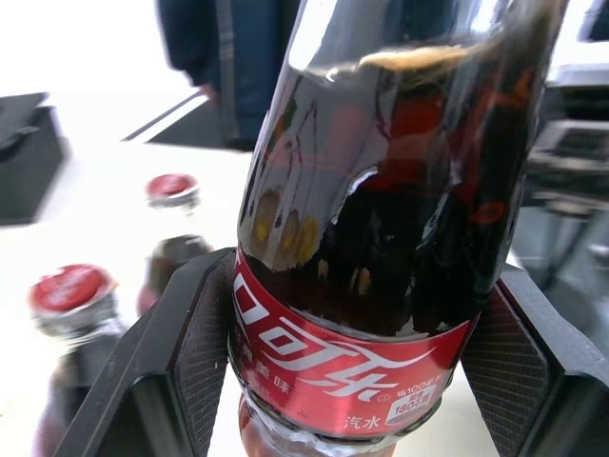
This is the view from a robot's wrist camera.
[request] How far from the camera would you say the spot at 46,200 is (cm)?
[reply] 52.2 cm.
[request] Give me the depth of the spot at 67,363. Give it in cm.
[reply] 16.2 cm.
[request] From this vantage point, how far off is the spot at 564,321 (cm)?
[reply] 6.3 cm.
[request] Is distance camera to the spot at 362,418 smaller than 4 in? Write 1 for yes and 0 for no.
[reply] 1
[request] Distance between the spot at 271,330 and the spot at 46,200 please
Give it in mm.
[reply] 581 mm.
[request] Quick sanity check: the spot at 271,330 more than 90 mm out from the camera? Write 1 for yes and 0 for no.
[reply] 0
